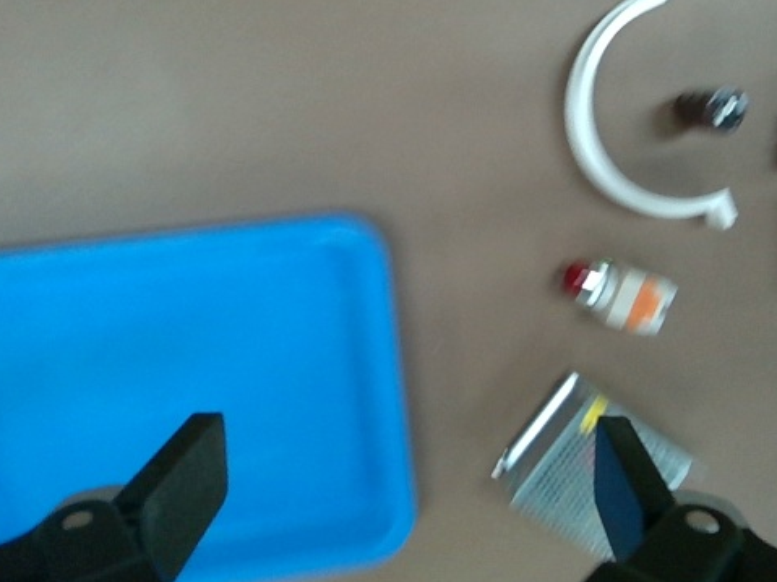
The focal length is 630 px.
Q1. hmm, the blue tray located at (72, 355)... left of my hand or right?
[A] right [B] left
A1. [B]

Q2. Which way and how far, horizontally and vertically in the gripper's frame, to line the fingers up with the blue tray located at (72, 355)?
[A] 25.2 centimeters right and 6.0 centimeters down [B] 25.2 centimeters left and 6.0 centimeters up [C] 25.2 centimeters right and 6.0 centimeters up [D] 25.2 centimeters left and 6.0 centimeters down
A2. [D]

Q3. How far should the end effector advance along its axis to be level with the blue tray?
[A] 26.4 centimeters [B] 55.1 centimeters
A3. [A]

